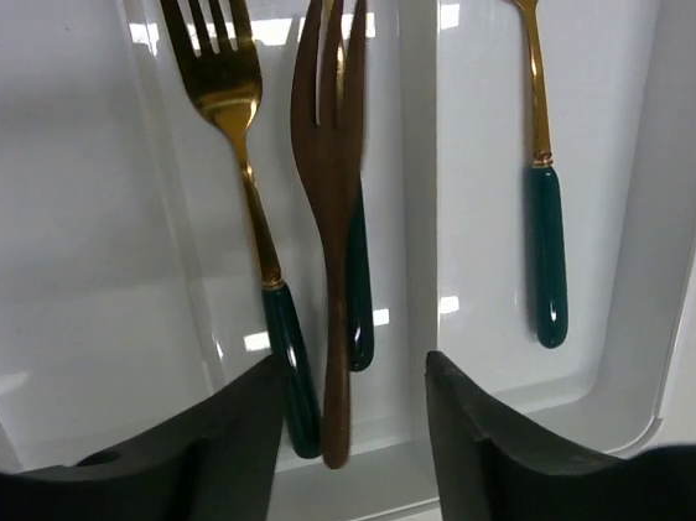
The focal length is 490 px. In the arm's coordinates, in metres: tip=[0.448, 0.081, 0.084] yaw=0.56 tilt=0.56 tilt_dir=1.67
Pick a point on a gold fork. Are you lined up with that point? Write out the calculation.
Gold fork: pixel (223, 81)
Going straight down, the gripper lands at: (331, 314)
Offset right in the image ≈ -0.029 m
Offset up in the image ≈ 0.081 m
Image right, in the arm's axes = (cos(yaw), sin(yaw)) = (cos(0.56), sin(0.56)) = (0.847, 0.531)
Image up, in the arm's axes = (-sin(yaw), cos(yaw)) = (-0.531, 0.847)
Move = offset right × image right + offset up × image up = -0.029 × (0.847, 0.531) + 0.081 × (-0.531, 0.847) = (-0.068, 0.053) m
New position = tip + move = (0.448, 0.081) + (-0.068, 0.053) = (0.380, 0.134) m
Distance to move = √((-0.068)² + 0.053²) = 0.086 m
Lined up (within 0.02 m)? 0.086 ≥ 0.02, so no
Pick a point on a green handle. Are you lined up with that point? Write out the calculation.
Green handle: pixel (302, 415)
Going straight down, the gripper lands at: (331, 314)
Offset right in the image ≈ -0.014 m
Offset up in the image ≈ -0.041 m
Image right, in the arm's axes = (cos(yaw), sin(yaw)) = (cos(0.56), sin(0.56)) = (0.847, 0.531)
Image up, in the arm's axes = (-sin(yaw), cos(yaw)) = (-0.531, 0.847)
Move = offset right × image right + offset up × image up = -0.014 × (0.847, 0.531) + (-0.041) × (-0.531, 0.847) = (0.010, -0.042) m
New position = tip + move = (0.448, 0.081) + (0.010, -0.042) = (0.458, 0.039) m
Distance to move = √(0.010² + (-0.042)²) = 0.043 m
Lined up (within 0.02 m)? 0.043 ≥ 0.02, so no
